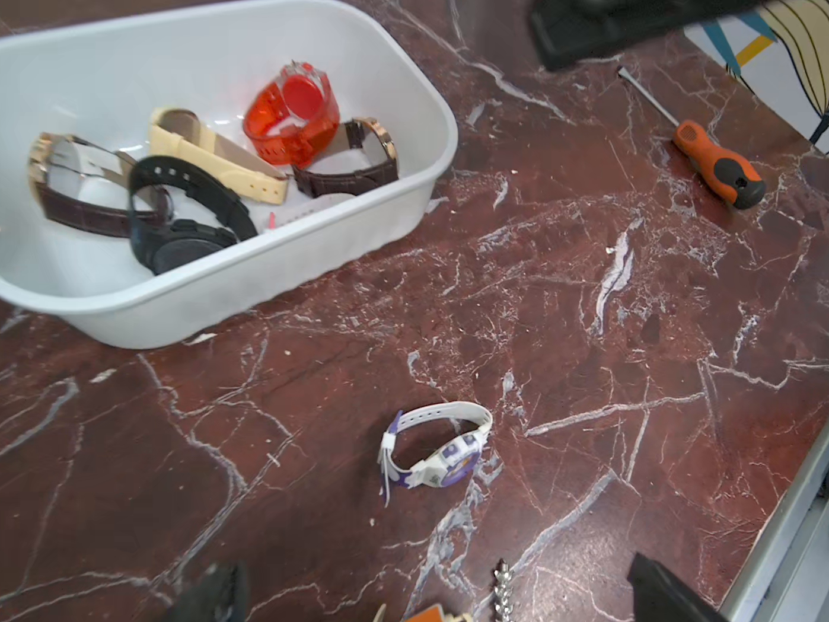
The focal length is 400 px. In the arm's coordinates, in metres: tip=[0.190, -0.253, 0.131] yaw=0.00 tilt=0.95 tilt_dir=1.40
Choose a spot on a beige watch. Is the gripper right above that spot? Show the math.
Beige watch: pixel (182, 137)
Going straight down, the gripper lands at: (380, 569)
Gap right in the picture ≈ -0.134 m
Gap up in the picture ≈ 0.214 m
Picture right, in the arm's axes = (cos(yaw), sin(yaw)) = (cos(0.00), sin(0.00)) = (1.000, 0.000)
Picture up, in the arm's axes = (-sin(yaw), cos(yaw)) = (0.000, 1.000)
Move = gap right * picture right + gap up * picture up = -0.134 * (1.000, 0.000) + 0.214 * (0.000, 1.000) = (-0.134, 0.214) m
New position = tip + move = (0.190, -0.253) + (-0.134, 0.214) = (0.056, -0.039) m
Length of the move = sqrt((-0.134)^2 + 0.214^2) = 0.252 m
Lined up (within 0.02 m)? 0.252 >= 0.02, so no
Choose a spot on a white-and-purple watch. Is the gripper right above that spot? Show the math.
White-and-purple watch: pixel (455, 461)
Going straight down, the gripper lands at: (380, 569)
Gap right in the picture ≈ 0.030 m
Gap up in the picture ≈ 0.046 m
Picture right, in the arm's axes = (cos(yaw), sin(yaw)) = (cos(0.00), sin(0.00)) = (1.000, 0.000)
Picture up, in the arm's axes = (-sin(yaw), cos(yaw)) = (0.000, 1.000)
Move = gap right * picture right + gap up * picture up = 0.030 * (1.000, 0.000) + 0.046 * (0.000, 1.000) = (0.030, 0.046) m
New position = tip + move = (0.190, -0.253) + (0.030, 0.046) = (0.220, -0.207) m
Length of the move = sqrt(0.030^2 + 0.046^2) = 0.055 m
Lined up (within 0.02 m)? 0.055 >= 0.02, so no
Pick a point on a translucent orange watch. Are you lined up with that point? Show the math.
Translucent orange watch: pixel (292, 110)
Going straight down, the gripper lands at: (380, 569)
Gap right in the picture ≈ -0.081 m
Gap up in the picture ≈ 0.272 m
Picture right, in the arm's axes = (cos(yaw), sin(yaw)) = (cos(0.00), sin(0.00)) = (1.000, 0.000)
Picture up, in the arm's axes = (-sin(yaw), cos(yaw)) = (0.000, 1.000)
Move = gap right * picture right + gap up * picture up = -0.081 * (1.000, 0.000) + 0.272 * (0.000, 1.000) = (-0.081, 0.272) m
New position = tip + move = (0.190, -0.253) + (-0.081, 0.272) = (0.109, 0.019) m
Length of the move = sqrt((-0.081)^2 + 0.272^2) = 0.284 m
Lined up (within 0.02 m)? 0.284 >= 0.02, so no
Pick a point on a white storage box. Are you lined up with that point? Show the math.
White storage box: pixel (83, 80)
Going straight down, the gripper lands at: (380, 569)
Gap right in the picture ≈ -0.188 m
Gap up in the picture ≈ 0.234 m
Picture right, in the arm's axes = (cos(yaw), sin(yaw)) = (cos(0.00), sin(0.00)) = (1.000, 0.000)
Picture up, in the arm's axes = (-sin(yaw), cos(yaw)) = (0.000, 1.000)
Move = gap right * picture right + gap up * picture up = -0.188 * (1.000, 0.000) + 0.234 * (0.000, 1.000) = (-0.188, 0.234) m
New position = tip + move = (0.190, -0.253) + (-0.188, 0.234) = (0.002, -0.019) m
Length of the move = sqrt((-0.188)^2 + 0.234^2) = 0.300 m
Lined up (within 0.02 m)? 0.300 >= 0.02, so no
